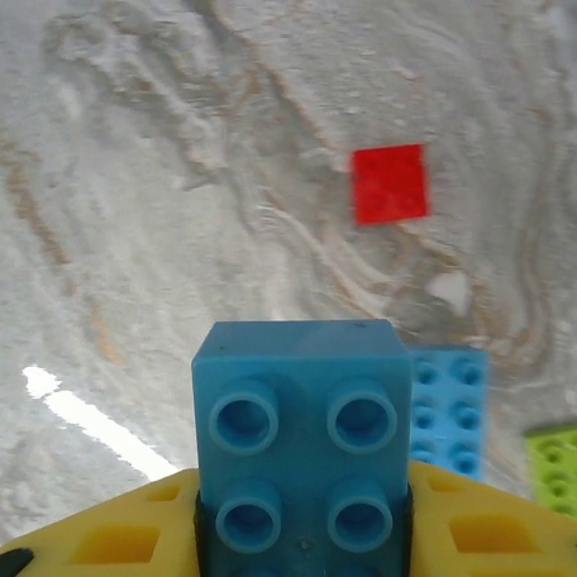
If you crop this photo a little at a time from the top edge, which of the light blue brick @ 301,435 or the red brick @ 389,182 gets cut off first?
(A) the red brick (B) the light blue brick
(A) the red brick

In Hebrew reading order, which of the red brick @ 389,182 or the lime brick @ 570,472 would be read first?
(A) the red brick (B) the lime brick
(B) the lime brick

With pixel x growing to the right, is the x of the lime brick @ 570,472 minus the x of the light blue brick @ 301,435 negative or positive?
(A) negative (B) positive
(B) positive

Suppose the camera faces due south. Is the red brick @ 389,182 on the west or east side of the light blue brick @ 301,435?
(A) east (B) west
(B) west

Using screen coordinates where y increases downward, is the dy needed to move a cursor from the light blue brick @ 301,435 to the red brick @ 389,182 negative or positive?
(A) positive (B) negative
(B) negative

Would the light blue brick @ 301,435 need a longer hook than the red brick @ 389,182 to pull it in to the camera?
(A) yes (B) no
(B) no

